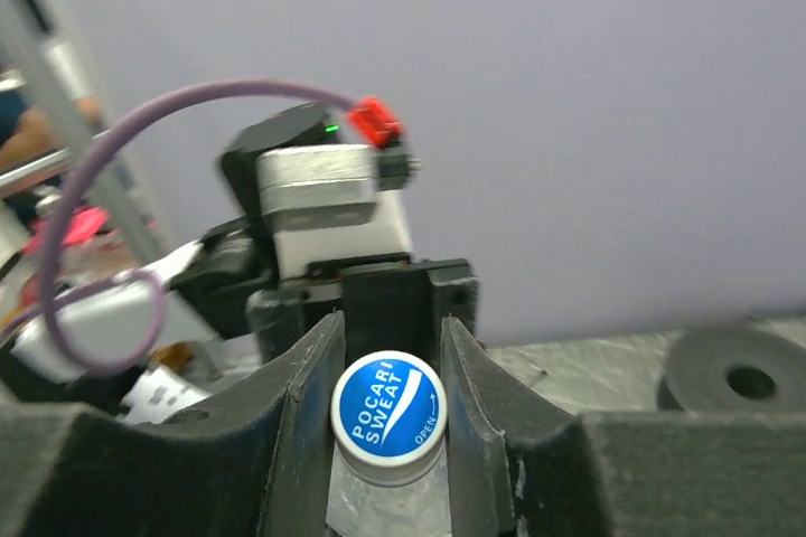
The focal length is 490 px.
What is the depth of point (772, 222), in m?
0.67
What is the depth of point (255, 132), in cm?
27.1
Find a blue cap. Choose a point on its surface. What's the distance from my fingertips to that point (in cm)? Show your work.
Where the fingertips would meet: at (393, 327), depth ≈ 14.9 cm
Blue cap: at (387, 403), depth ≈ 11.9 cm
Ahead = object depth − fingertip depth = 11.9 − 14.9 = -3.0 cm
Right of the fingertips ≈ 0.0 cm
Down from the fingertips ≈ 1.5 cm
Total distance = √(ahead² + right² + down²) = √((-3.0)² + 0.0² + 1.5²) = 3.4 cm
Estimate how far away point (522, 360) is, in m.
0.77
